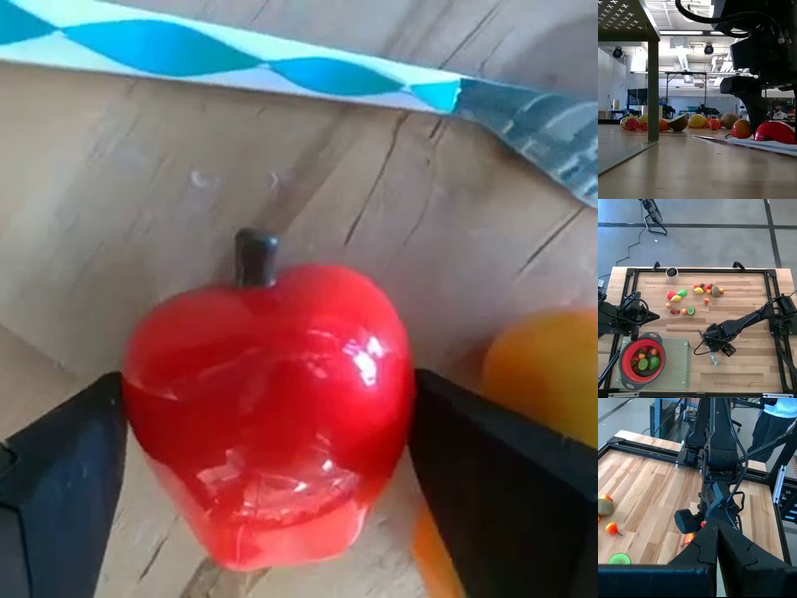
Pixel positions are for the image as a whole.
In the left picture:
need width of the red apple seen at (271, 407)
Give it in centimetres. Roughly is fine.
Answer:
5 centimetres
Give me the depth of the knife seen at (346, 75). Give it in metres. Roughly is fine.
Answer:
0.09 metres
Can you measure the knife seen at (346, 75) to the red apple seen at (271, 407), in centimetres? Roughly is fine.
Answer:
6 centimetres
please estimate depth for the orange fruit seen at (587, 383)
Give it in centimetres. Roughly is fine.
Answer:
8 centimetres
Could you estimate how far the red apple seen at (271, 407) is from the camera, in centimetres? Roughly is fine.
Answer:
8 centimetres
